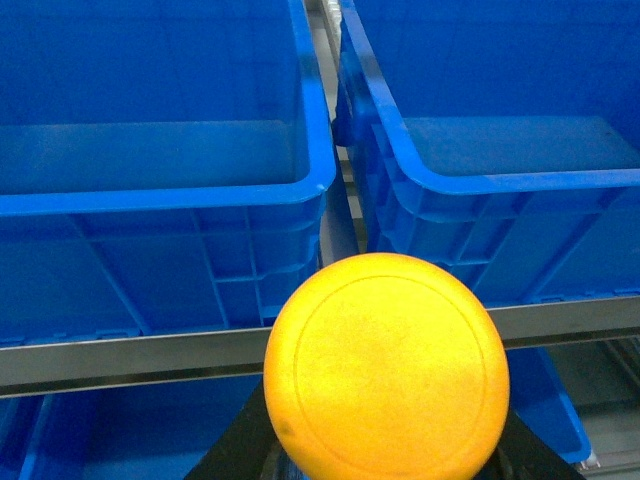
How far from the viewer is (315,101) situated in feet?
0.92

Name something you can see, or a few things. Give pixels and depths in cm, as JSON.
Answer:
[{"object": "yellow button", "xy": [387, 367], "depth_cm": 6.4}, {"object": "metal rail", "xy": [131, 354], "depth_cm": 31.0}]

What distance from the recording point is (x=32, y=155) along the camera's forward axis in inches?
18.69

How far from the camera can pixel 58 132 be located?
1.644 feet

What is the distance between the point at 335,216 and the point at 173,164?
0.717 ft

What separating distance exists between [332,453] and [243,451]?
1.4cm

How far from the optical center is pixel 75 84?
469mm

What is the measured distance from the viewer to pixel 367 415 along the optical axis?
0.209 feet

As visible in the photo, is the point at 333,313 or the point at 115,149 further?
the point at 115,149

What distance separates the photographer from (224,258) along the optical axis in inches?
9.81

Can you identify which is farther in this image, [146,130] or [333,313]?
[146,130]

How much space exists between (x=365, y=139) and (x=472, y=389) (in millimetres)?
283

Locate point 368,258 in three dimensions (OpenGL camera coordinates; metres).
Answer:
(0.008, -0.002, -0.072)

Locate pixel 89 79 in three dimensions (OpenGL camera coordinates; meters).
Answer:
(-0.280, 0.198, -0.467)

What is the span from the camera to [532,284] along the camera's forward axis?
1.092 feet

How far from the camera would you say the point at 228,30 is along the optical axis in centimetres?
43.8

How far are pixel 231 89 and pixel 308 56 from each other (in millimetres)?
195
